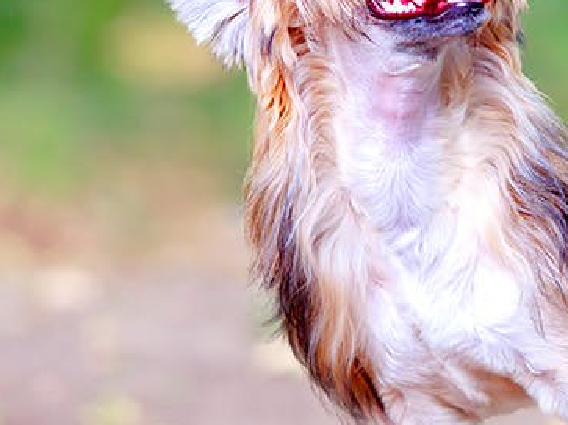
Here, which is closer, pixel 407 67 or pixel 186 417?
pixel 407 67

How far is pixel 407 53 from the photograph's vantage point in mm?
4515

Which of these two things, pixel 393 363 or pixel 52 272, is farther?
pixel 52 272

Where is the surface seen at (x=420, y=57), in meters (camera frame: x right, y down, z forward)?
(0.27, -0.32, 4.52)

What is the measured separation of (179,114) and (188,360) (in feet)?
16.3

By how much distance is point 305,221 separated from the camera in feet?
15.4

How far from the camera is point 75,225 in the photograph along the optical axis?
13.0 m

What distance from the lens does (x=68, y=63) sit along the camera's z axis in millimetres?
14466

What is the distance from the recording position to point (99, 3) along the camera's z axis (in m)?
14.5

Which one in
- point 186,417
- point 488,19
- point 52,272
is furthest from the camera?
point 52,272

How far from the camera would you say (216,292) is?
11059mm

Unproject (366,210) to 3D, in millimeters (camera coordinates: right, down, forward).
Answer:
(170, -5, 4632)

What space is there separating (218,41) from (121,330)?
218 inches

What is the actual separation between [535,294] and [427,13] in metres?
0.64

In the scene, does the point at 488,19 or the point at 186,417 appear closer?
the point at 488,19

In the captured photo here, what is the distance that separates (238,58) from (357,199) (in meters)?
0.41

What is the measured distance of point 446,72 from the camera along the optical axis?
4649 millimetres

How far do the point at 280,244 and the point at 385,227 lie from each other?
0.86 feet

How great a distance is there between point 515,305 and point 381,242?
302 mm

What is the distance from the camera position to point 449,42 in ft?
15.0

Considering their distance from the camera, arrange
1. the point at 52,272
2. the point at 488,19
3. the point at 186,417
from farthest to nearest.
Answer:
the point at 52,272 > the point at 186,417 > the point at 488,19

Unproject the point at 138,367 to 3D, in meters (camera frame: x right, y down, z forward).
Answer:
(-0.63, 0.68, 9.56)

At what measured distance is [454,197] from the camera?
464 centimetres
